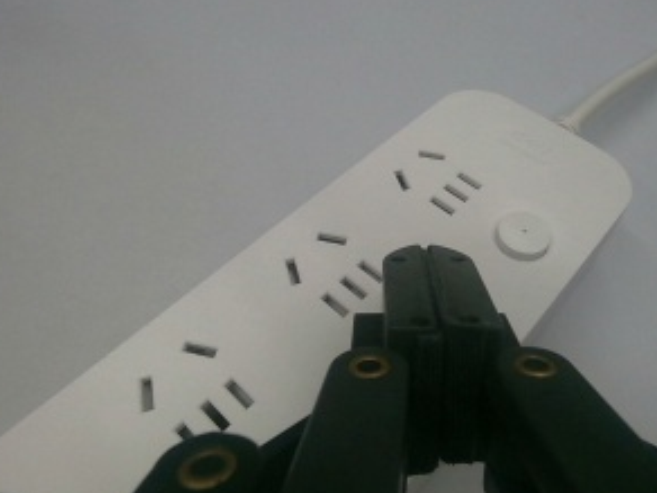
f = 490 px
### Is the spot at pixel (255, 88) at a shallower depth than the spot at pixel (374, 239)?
No

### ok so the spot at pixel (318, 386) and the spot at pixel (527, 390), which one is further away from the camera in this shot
The spot at pixel (318, 386)

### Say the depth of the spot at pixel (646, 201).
17.3 cm

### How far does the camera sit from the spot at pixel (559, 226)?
12.9 cm

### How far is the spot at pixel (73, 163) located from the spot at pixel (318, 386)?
14.2 cm

